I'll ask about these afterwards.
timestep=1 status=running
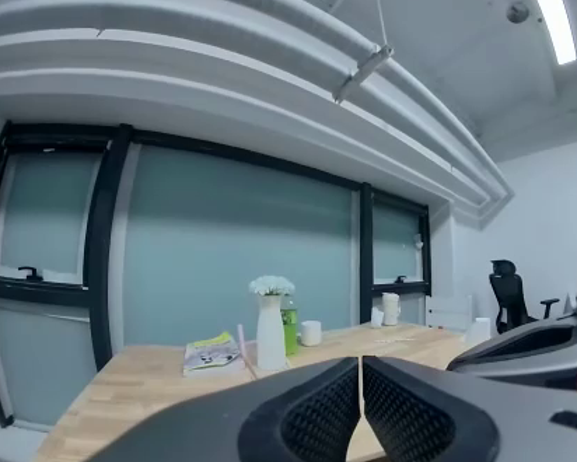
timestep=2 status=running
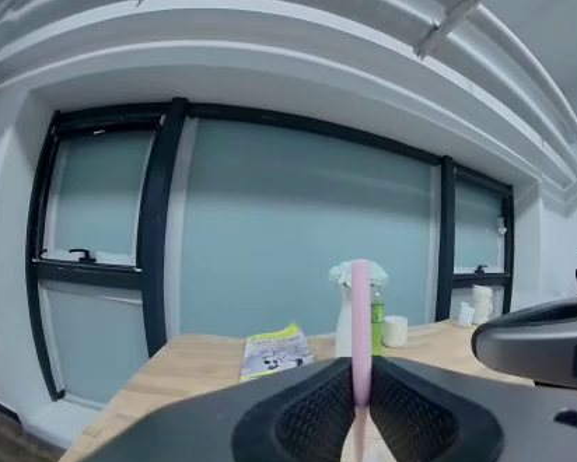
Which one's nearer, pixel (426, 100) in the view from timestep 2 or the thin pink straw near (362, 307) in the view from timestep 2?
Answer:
the thin pink straw near (362, 307) in the view from timestep 2
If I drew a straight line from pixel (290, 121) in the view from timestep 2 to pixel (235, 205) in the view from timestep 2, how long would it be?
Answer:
approx. 0.52 meters
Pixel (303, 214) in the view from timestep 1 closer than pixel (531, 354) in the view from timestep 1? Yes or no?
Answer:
no
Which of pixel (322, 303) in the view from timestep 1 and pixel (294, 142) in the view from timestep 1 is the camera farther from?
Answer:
pixel (322, 303) in the view from timestep 1
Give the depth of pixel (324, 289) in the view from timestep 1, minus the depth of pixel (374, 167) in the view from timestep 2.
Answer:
0.26 meters
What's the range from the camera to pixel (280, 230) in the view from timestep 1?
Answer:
approx. 1.39 meters
